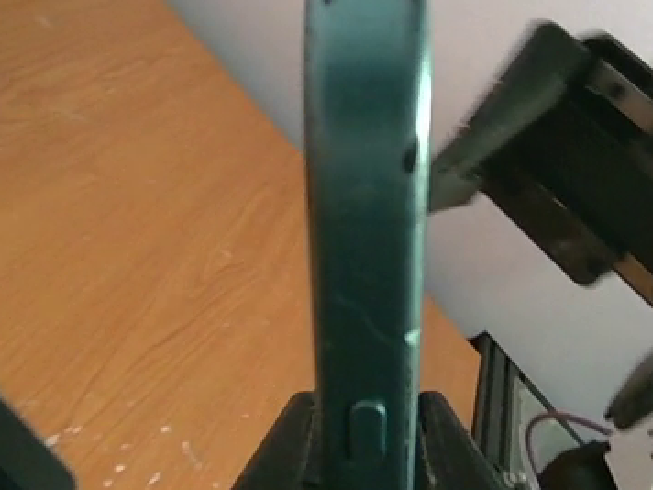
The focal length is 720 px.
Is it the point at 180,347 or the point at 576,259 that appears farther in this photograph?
the point at 180,347

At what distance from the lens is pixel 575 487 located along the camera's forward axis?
59.5cm

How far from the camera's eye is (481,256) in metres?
0.88

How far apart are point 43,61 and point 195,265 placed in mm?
211

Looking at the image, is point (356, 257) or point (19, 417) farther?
point (19, 417)

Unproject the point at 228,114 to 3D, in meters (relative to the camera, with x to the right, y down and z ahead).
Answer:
(-0.104, -0.140, 0.763)

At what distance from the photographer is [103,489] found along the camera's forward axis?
42.4 centimetres

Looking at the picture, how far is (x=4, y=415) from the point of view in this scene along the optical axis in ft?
1.29

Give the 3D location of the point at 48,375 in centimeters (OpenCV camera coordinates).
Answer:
(-16.3, 7.6, 43.6)

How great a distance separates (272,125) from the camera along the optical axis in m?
0.82

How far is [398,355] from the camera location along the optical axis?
6.3 centimetres

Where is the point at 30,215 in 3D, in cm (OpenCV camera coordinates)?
(-20.0, -2.0, 49.1)

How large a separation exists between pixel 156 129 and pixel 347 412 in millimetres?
621

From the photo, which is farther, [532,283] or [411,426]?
[532,283]

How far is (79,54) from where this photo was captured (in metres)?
0.63

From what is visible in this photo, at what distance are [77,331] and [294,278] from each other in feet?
0.82

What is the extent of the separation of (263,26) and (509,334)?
0.49 metres

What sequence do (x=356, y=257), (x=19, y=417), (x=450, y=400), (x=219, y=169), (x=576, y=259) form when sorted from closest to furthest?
1. (x=356, y=257)
2. (x=576, y=259)
3. (x=19, y=417)
4. (x=219, y=169)
5. (x=450, y=400)

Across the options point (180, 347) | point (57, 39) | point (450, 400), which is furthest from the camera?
point (450, 400)

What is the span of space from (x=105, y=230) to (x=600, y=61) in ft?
1.32

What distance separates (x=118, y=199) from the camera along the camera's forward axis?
56.6 cm

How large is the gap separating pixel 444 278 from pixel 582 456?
334mm

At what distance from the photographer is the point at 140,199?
58.4cm
